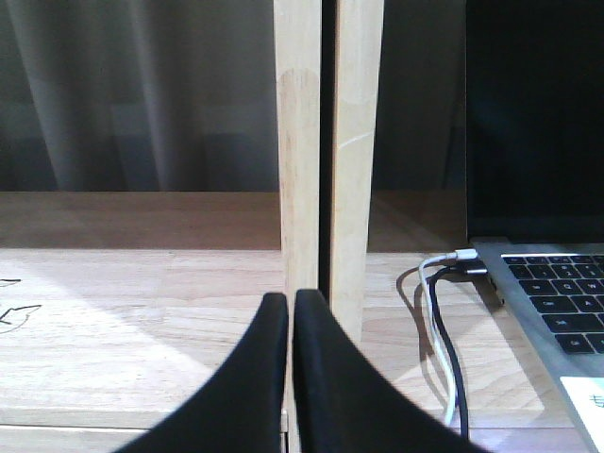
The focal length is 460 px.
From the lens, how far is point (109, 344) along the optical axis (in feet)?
1.085

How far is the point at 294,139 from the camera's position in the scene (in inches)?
7.91

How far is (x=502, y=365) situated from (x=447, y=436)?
0.285 metres

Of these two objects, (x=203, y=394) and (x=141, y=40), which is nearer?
(x=203, y=394)

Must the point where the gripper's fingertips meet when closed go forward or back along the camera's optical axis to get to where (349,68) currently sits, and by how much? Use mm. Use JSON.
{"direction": "forward", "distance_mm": 69}

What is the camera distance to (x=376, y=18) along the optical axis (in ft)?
0.597

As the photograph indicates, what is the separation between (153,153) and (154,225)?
0.173m

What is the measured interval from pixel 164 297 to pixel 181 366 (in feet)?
0.256

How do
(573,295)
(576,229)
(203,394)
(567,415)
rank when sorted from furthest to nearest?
(576,229) > (573,295) > (567,415) > (203,394)

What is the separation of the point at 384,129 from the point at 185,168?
26.8cm

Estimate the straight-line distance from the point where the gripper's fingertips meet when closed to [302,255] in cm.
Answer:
10.7

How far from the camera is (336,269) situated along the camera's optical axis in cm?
23.7

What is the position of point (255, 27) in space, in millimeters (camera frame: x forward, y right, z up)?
(553, -43, 213)

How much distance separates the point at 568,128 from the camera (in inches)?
16.25

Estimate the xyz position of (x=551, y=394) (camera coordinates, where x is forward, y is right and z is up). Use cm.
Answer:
(28.8, 15.9, -11.4)

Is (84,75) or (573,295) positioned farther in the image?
(84,75)

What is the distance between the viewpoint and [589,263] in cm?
38.6

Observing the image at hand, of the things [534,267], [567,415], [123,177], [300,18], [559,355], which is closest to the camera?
[300,18]

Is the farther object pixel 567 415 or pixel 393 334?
pixel 393 334

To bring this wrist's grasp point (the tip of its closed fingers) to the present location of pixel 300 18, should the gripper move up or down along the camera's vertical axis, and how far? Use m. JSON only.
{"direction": "up", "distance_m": 0.102}

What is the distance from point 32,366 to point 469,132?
0.387 meters

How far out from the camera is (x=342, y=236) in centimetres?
22.8

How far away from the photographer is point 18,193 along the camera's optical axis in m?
0.554

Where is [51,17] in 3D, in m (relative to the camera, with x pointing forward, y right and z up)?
(0.537, -0.276, 0.219)

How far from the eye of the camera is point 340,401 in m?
0.071

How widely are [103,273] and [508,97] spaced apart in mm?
385

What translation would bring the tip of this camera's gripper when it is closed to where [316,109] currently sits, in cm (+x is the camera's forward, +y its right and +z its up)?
(7.6, 1.0, 7.2)
